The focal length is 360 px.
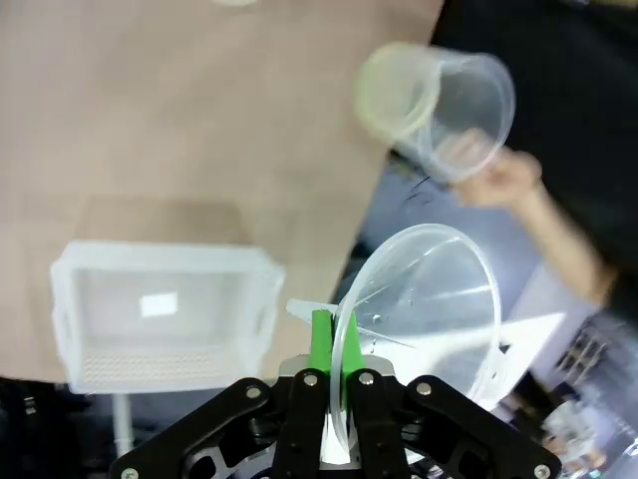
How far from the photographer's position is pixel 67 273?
0.347 metres

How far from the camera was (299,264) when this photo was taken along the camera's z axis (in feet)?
1.819

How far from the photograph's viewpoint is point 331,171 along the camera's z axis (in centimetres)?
50.0

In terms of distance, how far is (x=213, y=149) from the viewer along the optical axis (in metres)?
0.414

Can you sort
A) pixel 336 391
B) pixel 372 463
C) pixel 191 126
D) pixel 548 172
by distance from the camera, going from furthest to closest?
pixel 548 172 → pixel 191 126 → pixel 336 391 → pixel 372 463

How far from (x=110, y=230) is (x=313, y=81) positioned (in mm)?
316

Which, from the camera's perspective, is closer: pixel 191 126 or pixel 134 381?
pixel 191 126

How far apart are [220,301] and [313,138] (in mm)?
271

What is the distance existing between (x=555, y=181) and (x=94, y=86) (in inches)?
23.54

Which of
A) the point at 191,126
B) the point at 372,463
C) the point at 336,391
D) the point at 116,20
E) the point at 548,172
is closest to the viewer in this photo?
the point at 372,463

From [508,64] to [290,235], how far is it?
1.341 ft

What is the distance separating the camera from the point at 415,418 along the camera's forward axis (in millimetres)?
96

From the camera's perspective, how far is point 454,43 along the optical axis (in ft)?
1.562

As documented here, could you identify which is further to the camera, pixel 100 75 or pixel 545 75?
pixel 545 75

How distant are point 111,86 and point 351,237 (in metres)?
0.407

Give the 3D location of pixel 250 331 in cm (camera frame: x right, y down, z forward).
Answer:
(-10.9, 12.9, 53.8)

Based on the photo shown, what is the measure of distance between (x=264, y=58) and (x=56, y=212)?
31.3 centimetres

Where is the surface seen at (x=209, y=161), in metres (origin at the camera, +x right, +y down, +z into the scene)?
(-0.136, -0.105, 0.419)

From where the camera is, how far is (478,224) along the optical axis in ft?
7.057

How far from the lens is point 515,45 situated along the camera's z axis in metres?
0.407

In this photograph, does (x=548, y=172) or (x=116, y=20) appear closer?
(x=116, y=20)

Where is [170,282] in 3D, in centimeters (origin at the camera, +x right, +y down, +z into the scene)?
(-20.7, 4.9, 46.8)

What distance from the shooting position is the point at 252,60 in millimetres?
382
